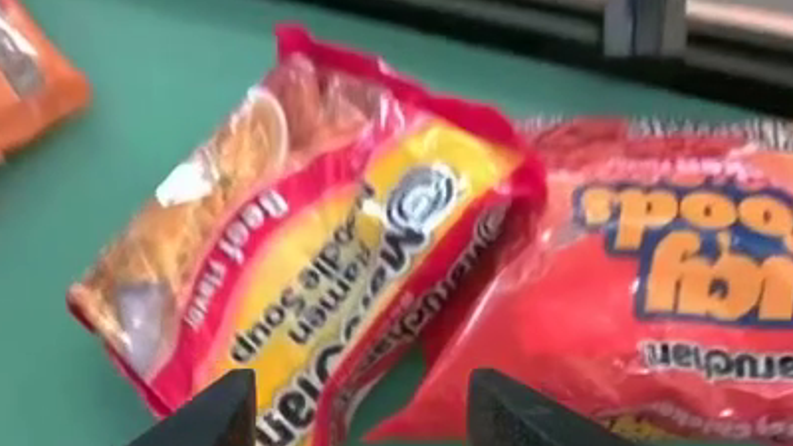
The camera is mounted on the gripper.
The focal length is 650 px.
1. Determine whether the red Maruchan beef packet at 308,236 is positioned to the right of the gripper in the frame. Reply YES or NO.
NO
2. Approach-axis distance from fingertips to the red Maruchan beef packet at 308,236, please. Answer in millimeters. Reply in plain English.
The axial distance from the jaws to the red Maruchan beef packet at 308,236 is 102 mm.
